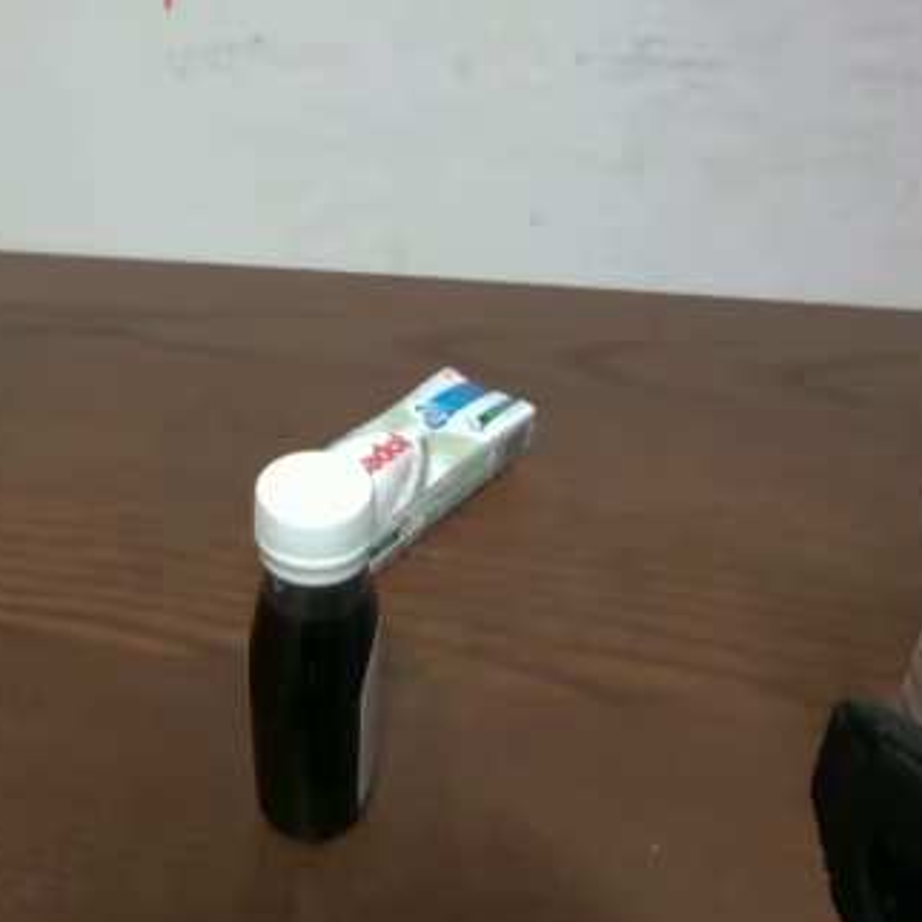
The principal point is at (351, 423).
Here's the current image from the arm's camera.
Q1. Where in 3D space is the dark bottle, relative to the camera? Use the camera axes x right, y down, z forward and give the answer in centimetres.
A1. (-0.8, 4.5, 23.4)

